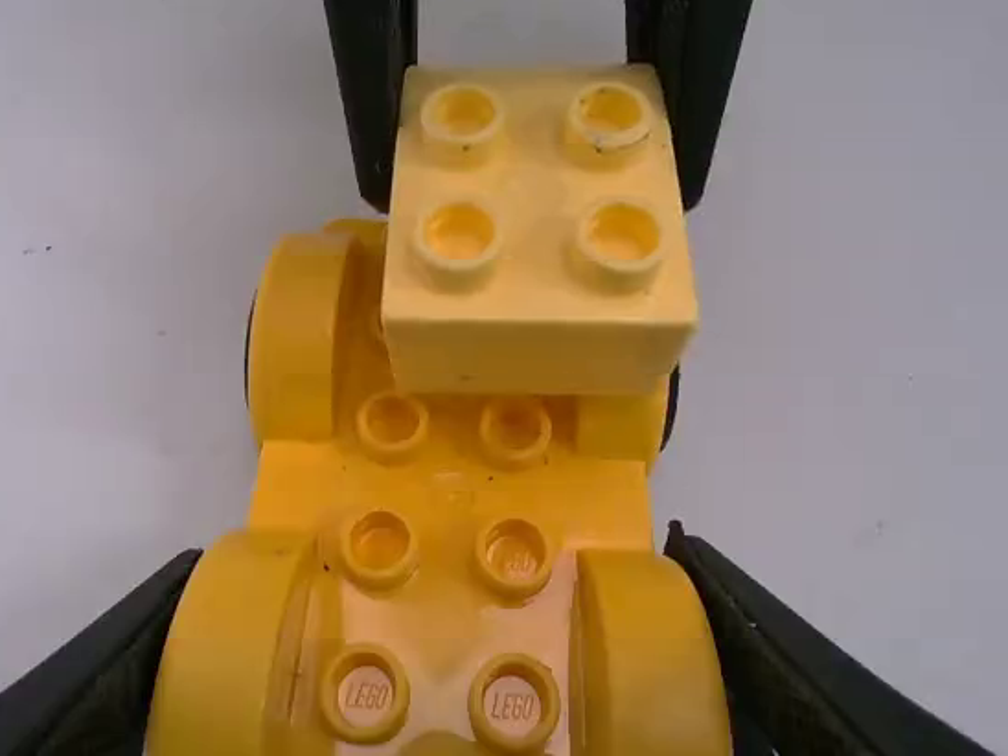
I'm curious how wide the paler yellow block at (539, 278) is. Report lengths in cm. -> 3.1cm
